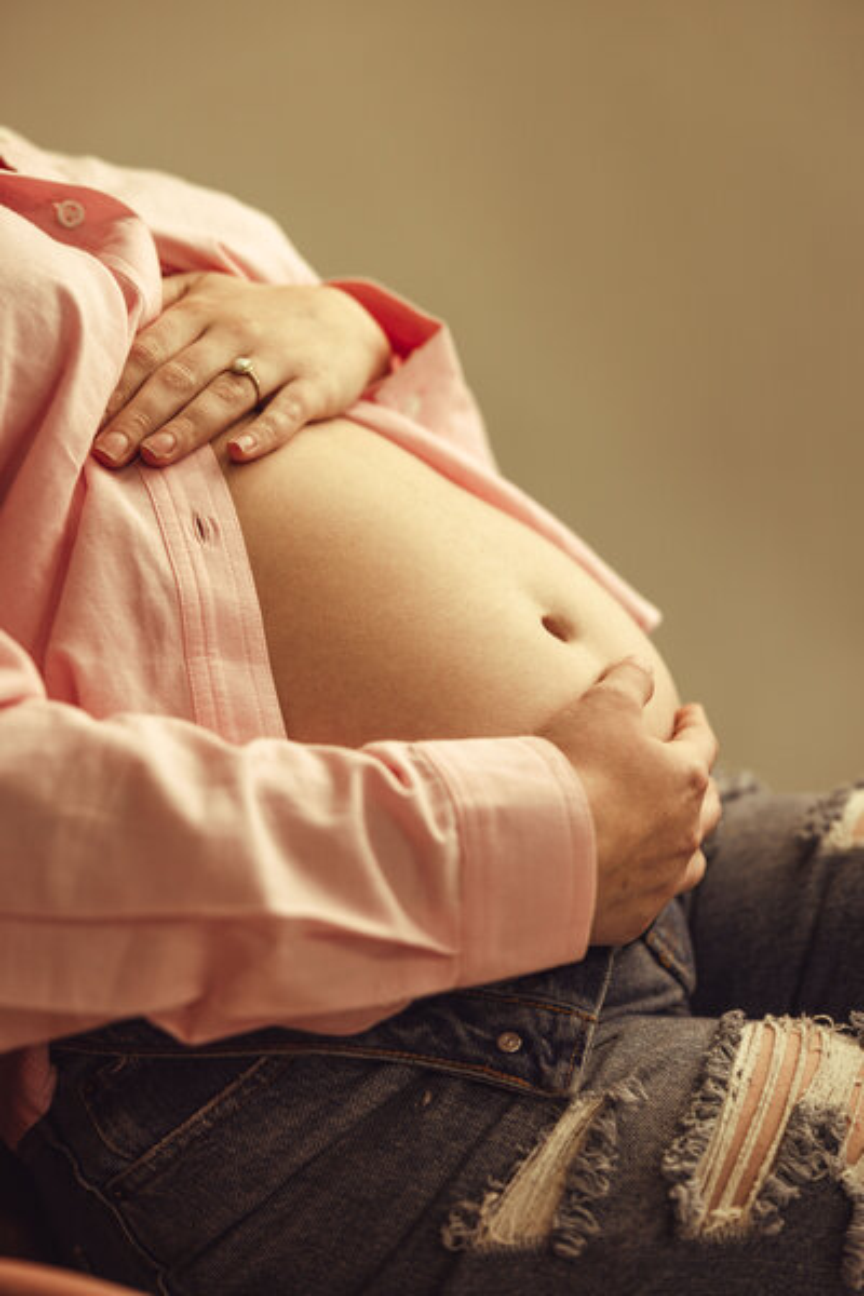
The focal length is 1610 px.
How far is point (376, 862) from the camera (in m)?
0.737
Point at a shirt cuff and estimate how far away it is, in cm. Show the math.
Location: (519, 854)
Opposite edges: (502, 739), (534, 970)
Size in the image = √((534 - 502)² + (970 - 739)²) = 233 px
Physical size ≈ 11.0 cm
Depth = focal length · physical size / size in the image = 1610 · 11.0 / 233 = 76.0 cm
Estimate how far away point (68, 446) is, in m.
0.819
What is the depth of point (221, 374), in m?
0.920
